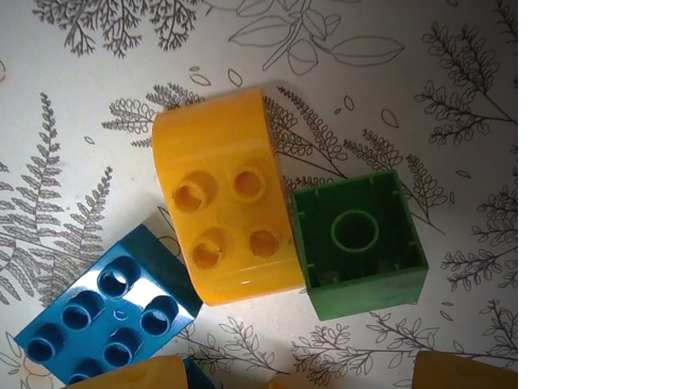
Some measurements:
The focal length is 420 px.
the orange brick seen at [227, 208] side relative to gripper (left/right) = left
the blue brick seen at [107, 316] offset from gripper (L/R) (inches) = left by 2
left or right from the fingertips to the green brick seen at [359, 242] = right
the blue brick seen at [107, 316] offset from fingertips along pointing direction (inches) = 1
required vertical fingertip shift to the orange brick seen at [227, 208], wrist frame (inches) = up by 1
